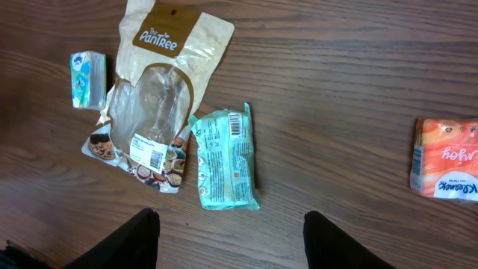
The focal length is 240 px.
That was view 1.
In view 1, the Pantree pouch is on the left.
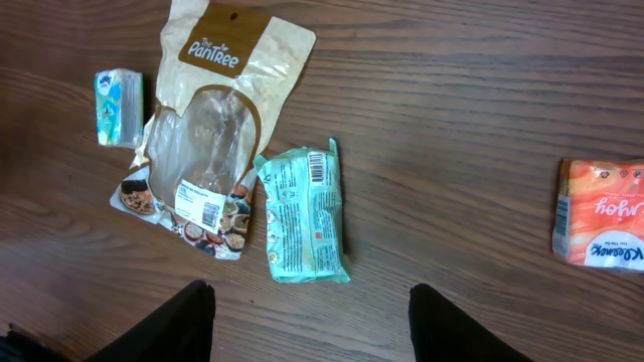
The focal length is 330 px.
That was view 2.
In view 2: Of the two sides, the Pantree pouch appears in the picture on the left.
